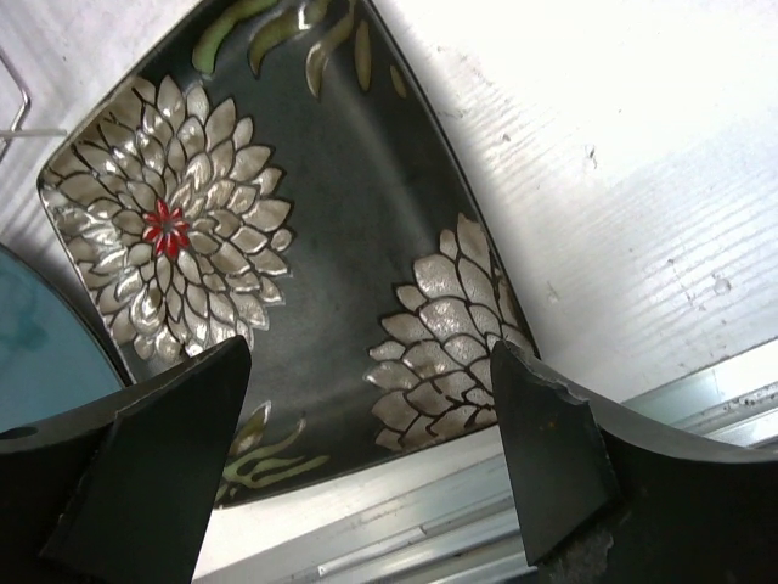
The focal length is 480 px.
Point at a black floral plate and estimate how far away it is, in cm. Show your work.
Position in the image: (263, 189)
Edge pixels: (171, 31), (391, 457)
Size in pixels = √((391 - 171)² + (457 - 31)²) = 479 px
Real size ≈ 19.5 cm
Depth = focal length × real size / size in pixels = 480 × 19.5 / 479 = 19.5 cm
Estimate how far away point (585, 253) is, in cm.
17.5
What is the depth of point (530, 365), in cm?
11.8
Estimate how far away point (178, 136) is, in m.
0.215
